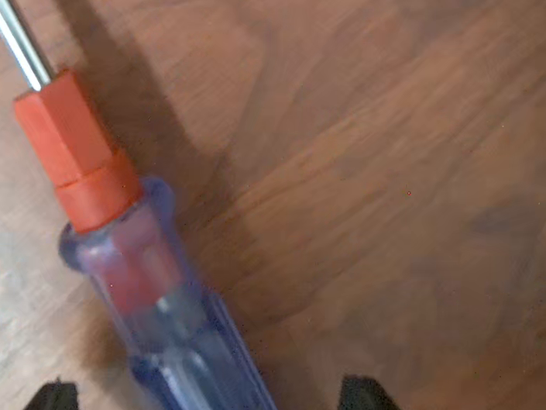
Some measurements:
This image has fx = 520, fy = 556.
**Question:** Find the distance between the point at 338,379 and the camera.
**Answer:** Somewhere near 119 mm.

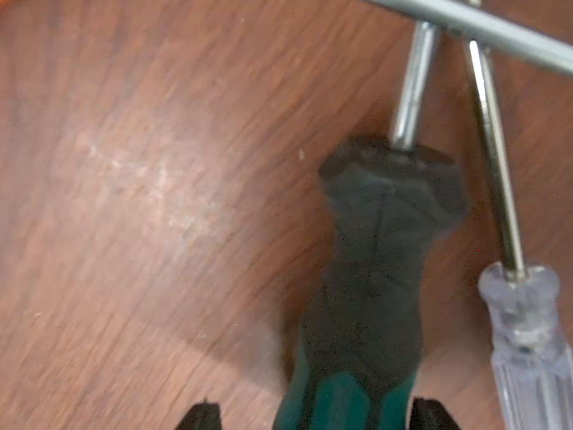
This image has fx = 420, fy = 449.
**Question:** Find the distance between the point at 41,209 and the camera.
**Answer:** Somewhere near 101 mm.

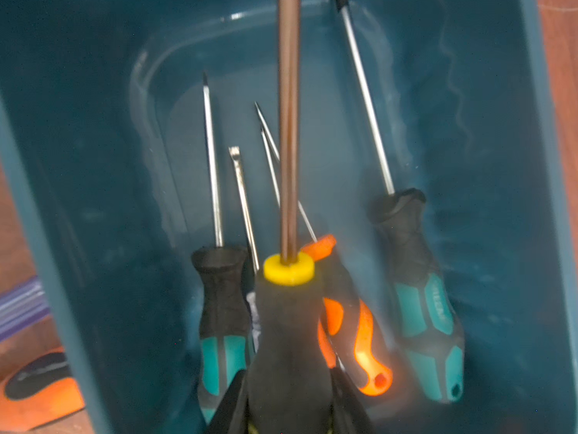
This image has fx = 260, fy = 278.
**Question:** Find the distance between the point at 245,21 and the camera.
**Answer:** Somewhere near 134 mm.

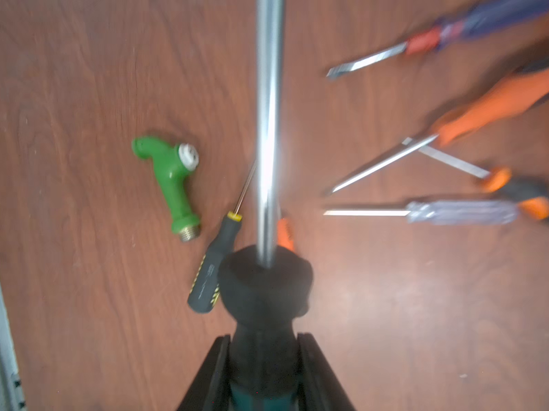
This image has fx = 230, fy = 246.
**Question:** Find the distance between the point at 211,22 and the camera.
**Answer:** Somewhere near 226 mm.

